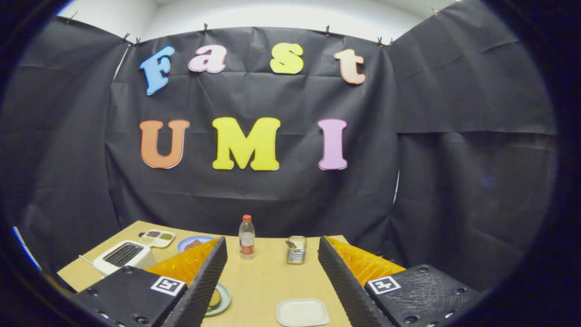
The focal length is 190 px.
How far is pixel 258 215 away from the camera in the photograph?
97.5 cm

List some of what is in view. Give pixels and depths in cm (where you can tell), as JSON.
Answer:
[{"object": "white toaster", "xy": [122, 256]}, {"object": "green plate", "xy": [220, 299]}, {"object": "wooden table", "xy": [258, 290], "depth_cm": 46.4}]

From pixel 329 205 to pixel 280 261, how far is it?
1.610 ft

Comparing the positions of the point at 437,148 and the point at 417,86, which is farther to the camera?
the point at 417,86

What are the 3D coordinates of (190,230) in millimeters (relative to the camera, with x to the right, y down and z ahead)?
(-561, 446, 915)

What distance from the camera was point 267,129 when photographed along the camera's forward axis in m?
0.955

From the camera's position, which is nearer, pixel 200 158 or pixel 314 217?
pixel 200 158

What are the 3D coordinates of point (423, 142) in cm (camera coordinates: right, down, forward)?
(69.7, -11.4, 79.8)

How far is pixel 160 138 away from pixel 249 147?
51.8cm

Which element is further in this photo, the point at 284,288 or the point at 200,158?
the point at 200,158

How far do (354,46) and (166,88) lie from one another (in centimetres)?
119.1

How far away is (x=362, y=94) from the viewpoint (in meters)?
0.967

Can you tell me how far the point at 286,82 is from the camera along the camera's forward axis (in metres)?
0.932

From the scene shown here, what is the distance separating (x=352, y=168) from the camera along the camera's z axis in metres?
1.019

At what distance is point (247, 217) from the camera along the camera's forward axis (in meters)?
0.649

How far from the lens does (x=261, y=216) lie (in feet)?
3.207

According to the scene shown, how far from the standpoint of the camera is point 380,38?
2.980 ft

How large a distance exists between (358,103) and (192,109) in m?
0.910
